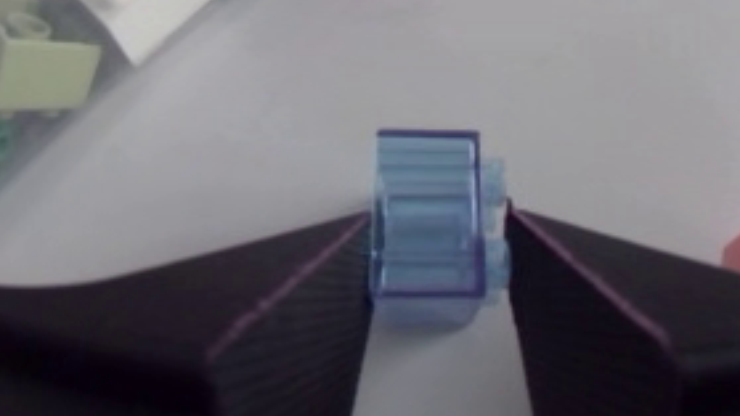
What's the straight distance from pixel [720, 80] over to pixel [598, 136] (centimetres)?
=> roughly 4.1 cm
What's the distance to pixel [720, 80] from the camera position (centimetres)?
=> roughly 13.8 cm
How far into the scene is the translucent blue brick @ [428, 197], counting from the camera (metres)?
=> roughly 0.104 m
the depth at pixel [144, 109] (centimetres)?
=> roughly 15.4 cm
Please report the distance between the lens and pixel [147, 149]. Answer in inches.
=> roughly 5.9 in
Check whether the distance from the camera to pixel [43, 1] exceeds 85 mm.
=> yes
